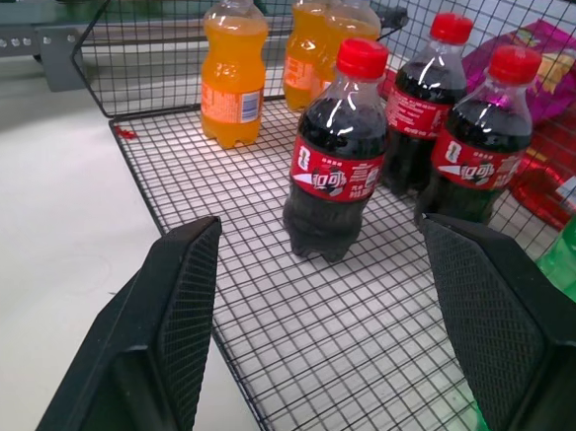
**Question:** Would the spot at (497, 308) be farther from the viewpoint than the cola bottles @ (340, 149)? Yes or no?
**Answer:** No

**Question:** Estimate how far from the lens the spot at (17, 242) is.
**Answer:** I'd say 0.275 metres.

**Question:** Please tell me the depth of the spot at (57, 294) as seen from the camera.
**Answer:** Around 0.249 metres.

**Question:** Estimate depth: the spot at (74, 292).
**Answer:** Depth: 0.252 metres.

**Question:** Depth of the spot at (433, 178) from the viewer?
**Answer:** Depth: 0.309 metres.

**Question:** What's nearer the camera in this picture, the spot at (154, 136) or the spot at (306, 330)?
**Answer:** The spot at (306, 330) is nearer the lens.

